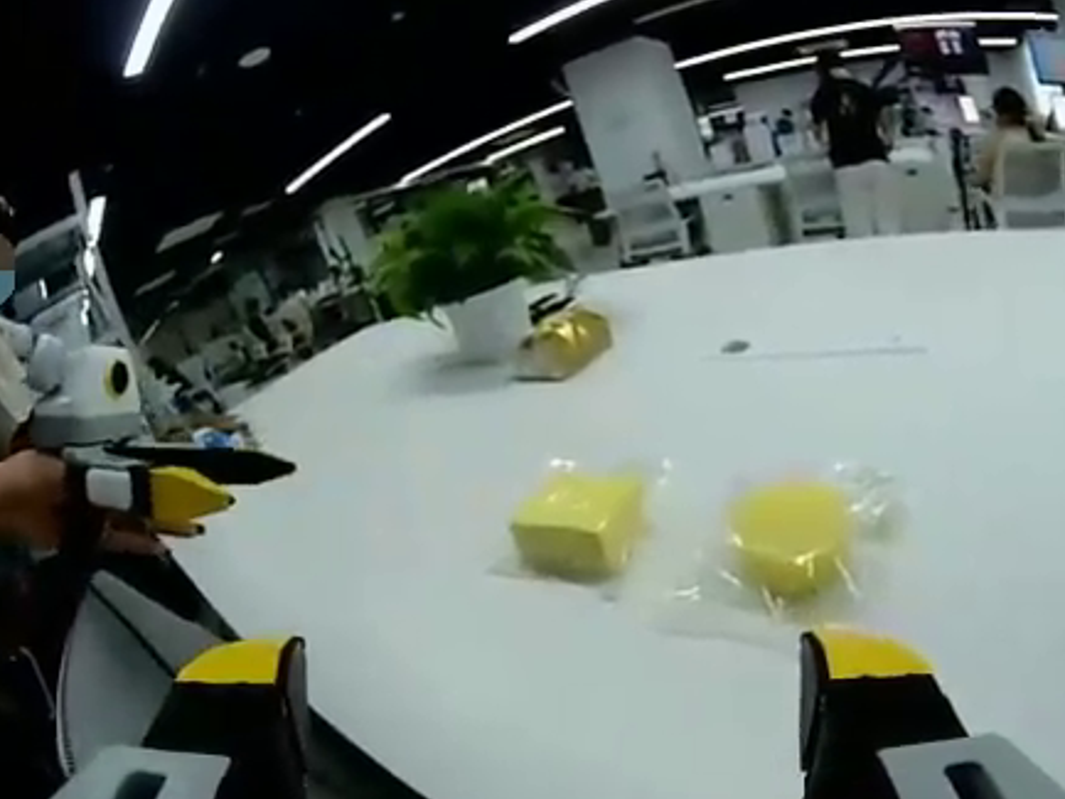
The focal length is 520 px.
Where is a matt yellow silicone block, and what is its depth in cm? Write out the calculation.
Position in the image: (579, 527)
Edge pixels: (512, 526), (643, 526)
Size in pixels = 643 - 512 = 131 px
Real size ≈ 9.8 cm
Depth = focal length × real size / size in pixels = 520 × 9.8 / 131 = 38.9 cm
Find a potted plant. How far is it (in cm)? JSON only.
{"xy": [463, 256], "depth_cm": 77.5}
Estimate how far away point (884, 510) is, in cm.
30.8
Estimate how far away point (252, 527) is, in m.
0.641
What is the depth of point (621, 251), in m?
3.692
